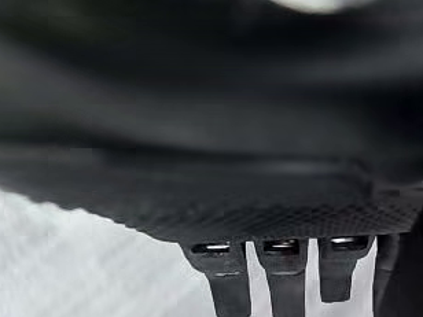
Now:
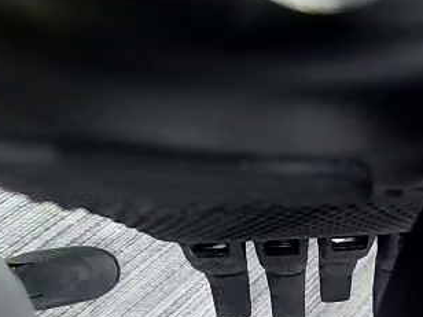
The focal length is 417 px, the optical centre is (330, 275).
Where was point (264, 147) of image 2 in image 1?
on the gripper
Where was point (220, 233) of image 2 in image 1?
on the gripper
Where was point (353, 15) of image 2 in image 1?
on the gripper
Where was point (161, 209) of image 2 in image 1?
on the gripper
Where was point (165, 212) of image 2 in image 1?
on the gripper
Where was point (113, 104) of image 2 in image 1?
on the gripper
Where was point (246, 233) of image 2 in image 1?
on the gripper
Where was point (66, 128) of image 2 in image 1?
on the gripper
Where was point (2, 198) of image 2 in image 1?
out of view
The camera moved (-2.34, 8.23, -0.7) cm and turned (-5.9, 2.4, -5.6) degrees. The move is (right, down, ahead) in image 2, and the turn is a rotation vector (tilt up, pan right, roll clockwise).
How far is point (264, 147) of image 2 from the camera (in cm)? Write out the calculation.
Same point in image 1: it moves with the camera, so can't triangulate
Depth ≈ 5.5 cm
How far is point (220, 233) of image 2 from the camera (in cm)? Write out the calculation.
Same point in image 1: it moves with the camera, so can't triangulate
Depth ≈ 9.4 cm
